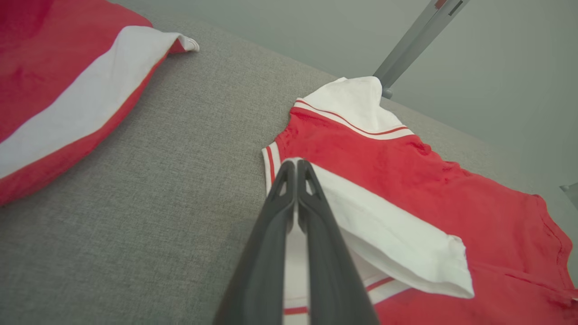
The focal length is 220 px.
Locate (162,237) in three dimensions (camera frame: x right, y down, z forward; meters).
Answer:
(-0.081, 0.052, 0.140)

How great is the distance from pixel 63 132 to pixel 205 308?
14.0cm

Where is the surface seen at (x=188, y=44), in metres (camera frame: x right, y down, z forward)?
(-0.105, -0.117, 0.228)

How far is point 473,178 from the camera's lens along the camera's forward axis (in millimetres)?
278

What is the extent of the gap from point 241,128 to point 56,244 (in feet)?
0.486

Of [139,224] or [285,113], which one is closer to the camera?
[139,224]

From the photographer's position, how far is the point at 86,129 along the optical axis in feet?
0.459

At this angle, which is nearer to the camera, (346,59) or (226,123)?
(226,123)

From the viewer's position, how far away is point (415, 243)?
12.9 centimetres

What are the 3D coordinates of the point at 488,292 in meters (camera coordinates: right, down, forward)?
(0.187, 0.129, 0.196)

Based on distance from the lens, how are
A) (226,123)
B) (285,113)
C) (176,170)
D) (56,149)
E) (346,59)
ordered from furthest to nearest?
(346,59) > (285,113) > (226,123) > (176,170) > (56,149)

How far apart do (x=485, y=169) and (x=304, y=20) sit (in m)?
0.485

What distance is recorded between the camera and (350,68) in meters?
0.619

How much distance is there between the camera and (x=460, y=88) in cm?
63.6

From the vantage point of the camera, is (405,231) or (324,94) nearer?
(405,231)

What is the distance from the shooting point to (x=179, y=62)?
0.229m

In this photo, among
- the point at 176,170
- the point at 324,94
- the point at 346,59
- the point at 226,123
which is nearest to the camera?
the point at 176,170

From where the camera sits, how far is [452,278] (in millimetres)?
121

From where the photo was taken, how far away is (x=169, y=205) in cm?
15.1

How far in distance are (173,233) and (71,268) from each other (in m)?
0.055

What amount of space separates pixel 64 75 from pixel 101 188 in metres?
0.088

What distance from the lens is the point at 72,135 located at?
133 millimetres

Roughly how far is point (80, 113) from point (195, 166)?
0.268 ft
